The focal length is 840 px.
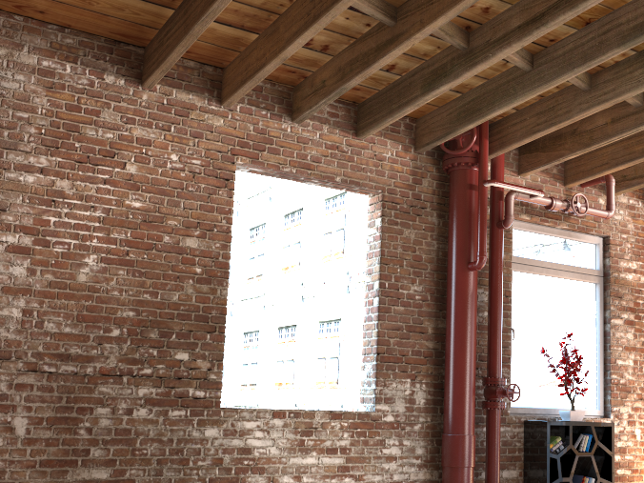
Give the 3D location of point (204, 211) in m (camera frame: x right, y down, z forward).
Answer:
(-0.84, -0.21, 6.18)

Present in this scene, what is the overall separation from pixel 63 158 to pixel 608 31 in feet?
12.0

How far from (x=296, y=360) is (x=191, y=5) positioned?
26511 millimetres

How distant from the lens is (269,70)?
18.9 feet

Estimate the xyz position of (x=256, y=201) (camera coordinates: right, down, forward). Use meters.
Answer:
(-2.76, -1.69, 36.48)

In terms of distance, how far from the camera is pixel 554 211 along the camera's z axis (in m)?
7.88

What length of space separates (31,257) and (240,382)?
30.4 metres

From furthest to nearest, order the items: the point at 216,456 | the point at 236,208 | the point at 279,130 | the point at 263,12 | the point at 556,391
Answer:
the point at 236,208 > the point at 556,391 > the point at 279,130 > the point at 216,456 > the point at 263,12

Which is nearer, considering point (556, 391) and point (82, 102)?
point (82, 102)

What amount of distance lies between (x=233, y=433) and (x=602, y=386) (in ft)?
12.7

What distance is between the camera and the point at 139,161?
6009 millimetres

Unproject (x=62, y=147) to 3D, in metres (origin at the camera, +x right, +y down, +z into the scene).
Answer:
(-1.71, -0.62, 5.78)

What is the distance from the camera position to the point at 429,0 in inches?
201

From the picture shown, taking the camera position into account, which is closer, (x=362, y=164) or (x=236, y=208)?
(x=362, y=164)

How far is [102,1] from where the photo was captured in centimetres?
554

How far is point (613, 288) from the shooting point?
8121mm

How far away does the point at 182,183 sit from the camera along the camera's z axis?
613 centimetres

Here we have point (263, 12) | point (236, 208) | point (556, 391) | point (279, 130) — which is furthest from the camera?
point (236, 208)

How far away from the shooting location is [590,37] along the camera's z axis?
5.49m

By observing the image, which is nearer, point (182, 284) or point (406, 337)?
point (182, 284)

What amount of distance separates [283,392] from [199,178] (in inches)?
1036

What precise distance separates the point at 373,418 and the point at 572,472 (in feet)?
6.41

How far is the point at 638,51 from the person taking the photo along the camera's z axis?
231 inches
